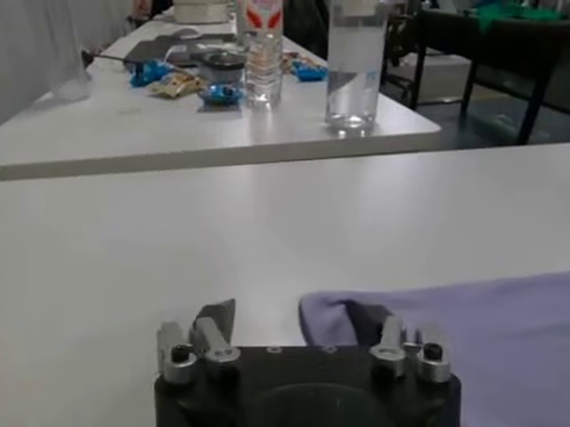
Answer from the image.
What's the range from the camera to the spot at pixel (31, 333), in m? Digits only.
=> 0.209
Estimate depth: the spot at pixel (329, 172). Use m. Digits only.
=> 0.386
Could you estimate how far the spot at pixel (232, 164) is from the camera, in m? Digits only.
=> 0.449
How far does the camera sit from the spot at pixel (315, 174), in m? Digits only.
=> 0.380
